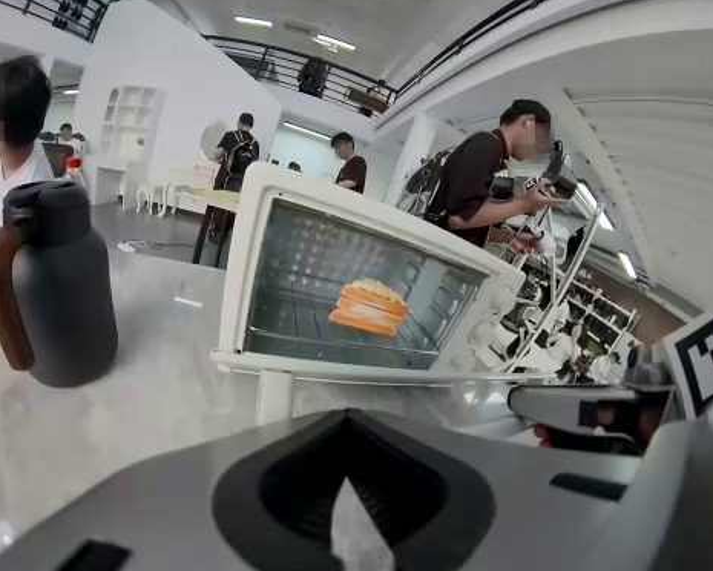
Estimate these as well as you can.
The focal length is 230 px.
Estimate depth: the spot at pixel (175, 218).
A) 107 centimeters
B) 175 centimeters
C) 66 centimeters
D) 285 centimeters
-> D
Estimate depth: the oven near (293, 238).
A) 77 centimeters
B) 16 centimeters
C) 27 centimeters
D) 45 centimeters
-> D
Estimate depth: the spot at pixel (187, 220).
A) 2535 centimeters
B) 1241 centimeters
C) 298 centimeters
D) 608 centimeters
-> C
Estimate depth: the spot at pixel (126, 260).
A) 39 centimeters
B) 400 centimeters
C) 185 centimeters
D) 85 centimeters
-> A
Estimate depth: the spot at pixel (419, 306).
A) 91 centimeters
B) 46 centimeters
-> B
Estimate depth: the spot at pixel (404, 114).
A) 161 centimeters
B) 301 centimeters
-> B
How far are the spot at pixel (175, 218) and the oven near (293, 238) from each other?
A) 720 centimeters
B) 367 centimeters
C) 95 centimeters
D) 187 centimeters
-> B
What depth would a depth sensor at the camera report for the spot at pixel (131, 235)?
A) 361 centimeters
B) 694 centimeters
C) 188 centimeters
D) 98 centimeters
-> C
